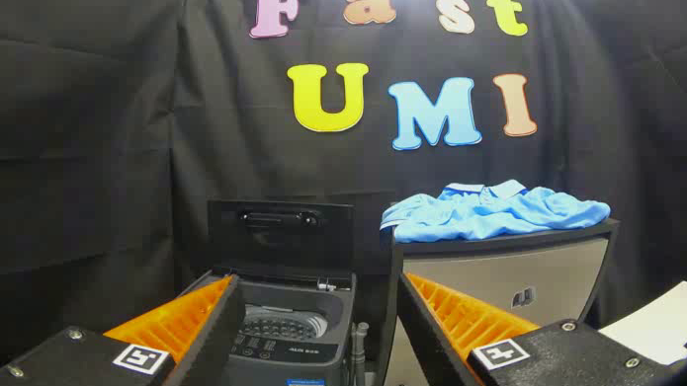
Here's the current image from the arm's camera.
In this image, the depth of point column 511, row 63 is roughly 119.2cm.
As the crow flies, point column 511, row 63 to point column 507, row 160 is 50.3cm.
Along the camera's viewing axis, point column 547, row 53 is 117.9cm out.
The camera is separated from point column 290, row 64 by 119.4cm.
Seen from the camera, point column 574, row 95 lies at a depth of 109.7cm.
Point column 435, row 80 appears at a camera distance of 120.5cm.
